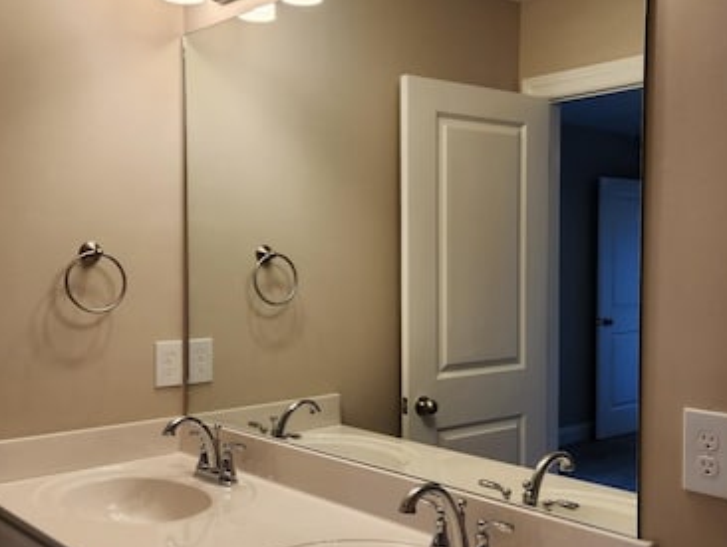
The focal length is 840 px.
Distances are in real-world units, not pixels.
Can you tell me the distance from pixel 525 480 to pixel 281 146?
40.0 inches

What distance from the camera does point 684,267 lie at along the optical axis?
1.20 m

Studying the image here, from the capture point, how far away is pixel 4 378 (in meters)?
1.95

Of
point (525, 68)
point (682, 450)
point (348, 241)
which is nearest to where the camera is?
point (682, 450)

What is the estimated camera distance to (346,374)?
1.87m

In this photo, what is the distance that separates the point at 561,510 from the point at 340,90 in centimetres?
103

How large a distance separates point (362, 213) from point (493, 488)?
669 millimetres

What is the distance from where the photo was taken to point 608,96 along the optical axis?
4.34 ft

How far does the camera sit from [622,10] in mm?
1283

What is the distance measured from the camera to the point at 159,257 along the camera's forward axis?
2178 millimetres

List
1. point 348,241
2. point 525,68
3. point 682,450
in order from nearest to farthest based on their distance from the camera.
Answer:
point 682,450, point 525,68, point 348,241

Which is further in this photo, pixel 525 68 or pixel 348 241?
pixel 348 241

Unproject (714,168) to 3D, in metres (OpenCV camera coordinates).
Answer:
(0.50, -0.15, 1.17)

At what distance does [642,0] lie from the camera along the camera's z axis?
1248 millimetres

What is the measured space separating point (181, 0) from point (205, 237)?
58 cm

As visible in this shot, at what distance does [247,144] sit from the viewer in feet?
6.93

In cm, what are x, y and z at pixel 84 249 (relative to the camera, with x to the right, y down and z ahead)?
(-67, -6, 205)

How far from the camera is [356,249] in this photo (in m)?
1.86

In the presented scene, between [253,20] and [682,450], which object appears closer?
[682,450]

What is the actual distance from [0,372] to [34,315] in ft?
0.48

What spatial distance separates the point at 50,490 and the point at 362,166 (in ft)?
3.27

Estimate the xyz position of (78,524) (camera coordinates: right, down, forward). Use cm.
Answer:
(-55, 49, 167)

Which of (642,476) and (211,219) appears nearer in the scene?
(642,476)
